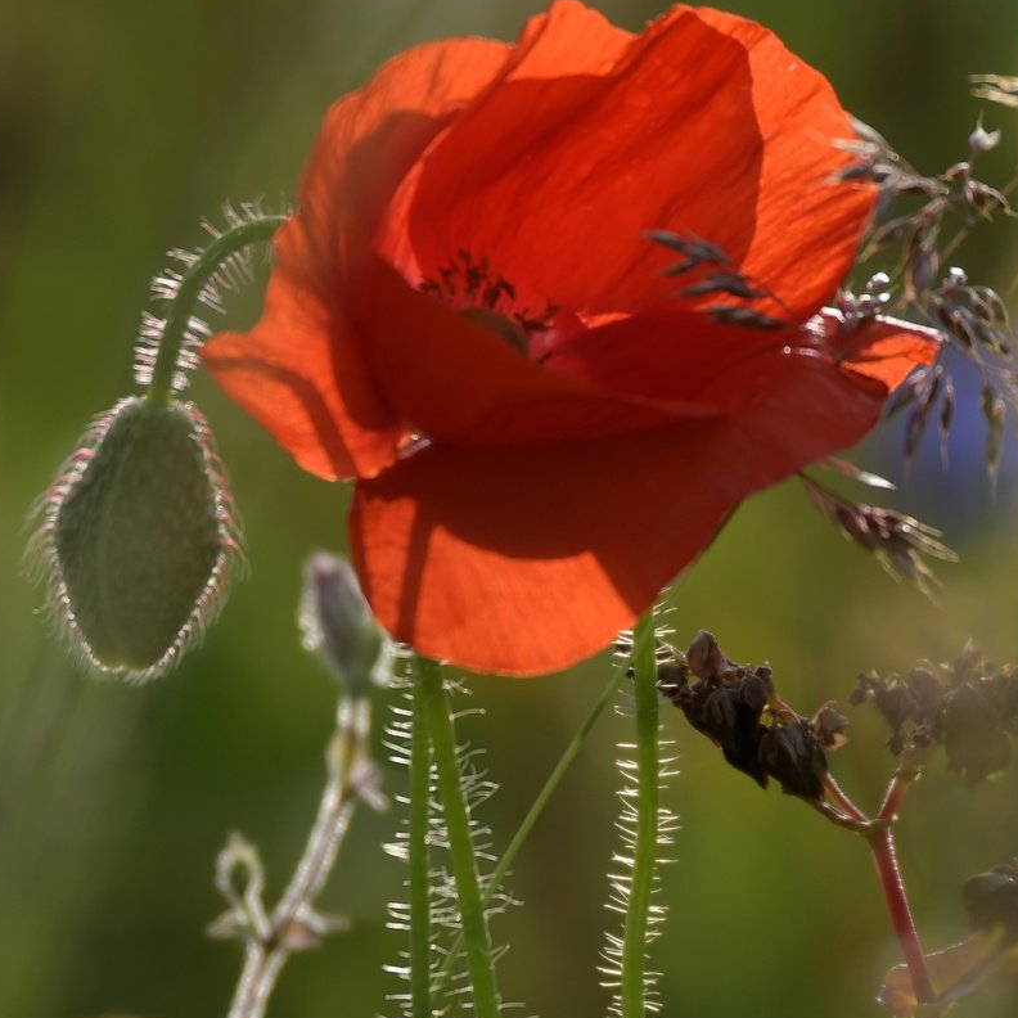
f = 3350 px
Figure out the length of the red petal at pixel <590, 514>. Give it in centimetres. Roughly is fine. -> 5 cm.
